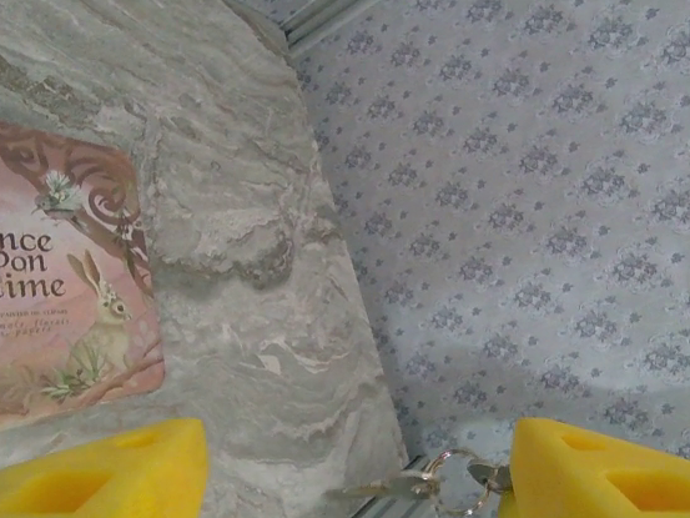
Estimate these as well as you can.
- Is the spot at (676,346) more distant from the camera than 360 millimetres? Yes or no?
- Yes.
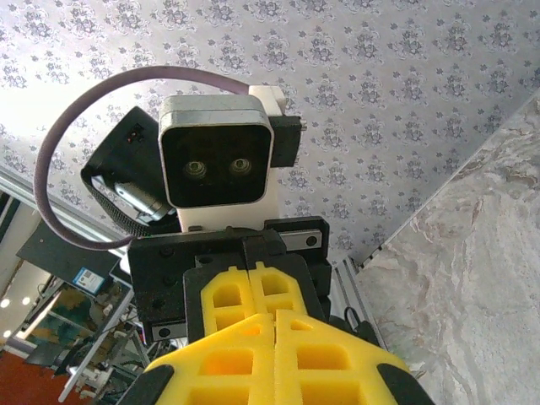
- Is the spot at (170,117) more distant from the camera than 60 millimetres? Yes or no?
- Yes.
